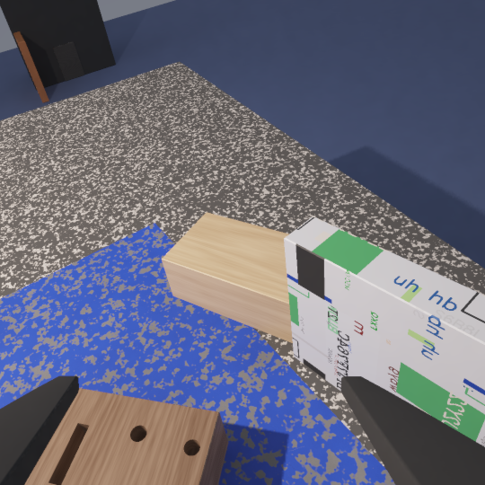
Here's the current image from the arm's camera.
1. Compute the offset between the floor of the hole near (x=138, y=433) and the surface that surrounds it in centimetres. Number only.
1.7
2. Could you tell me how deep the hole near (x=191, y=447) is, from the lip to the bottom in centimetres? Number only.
1.2
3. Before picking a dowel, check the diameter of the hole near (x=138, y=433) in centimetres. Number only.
1.2
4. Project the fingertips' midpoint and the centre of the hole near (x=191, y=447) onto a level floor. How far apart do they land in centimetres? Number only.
7.1
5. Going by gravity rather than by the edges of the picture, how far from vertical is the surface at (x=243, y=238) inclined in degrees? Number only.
90
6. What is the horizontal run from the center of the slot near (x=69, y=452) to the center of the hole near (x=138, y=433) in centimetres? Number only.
4.9
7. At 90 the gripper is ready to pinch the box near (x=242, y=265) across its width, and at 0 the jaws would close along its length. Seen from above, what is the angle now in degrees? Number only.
33
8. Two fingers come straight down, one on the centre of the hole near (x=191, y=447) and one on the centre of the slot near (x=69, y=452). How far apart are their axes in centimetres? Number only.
8.7
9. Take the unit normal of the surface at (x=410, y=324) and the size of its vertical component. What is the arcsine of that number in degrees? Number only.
0
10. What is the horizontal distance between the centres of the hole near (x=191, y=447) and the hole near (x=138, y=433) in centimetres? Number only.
4.0
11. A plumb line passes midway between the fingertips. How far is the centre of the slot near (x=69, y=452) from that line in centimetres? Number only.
14.1
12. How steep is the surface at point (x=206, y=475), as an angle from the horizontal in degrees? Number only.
88
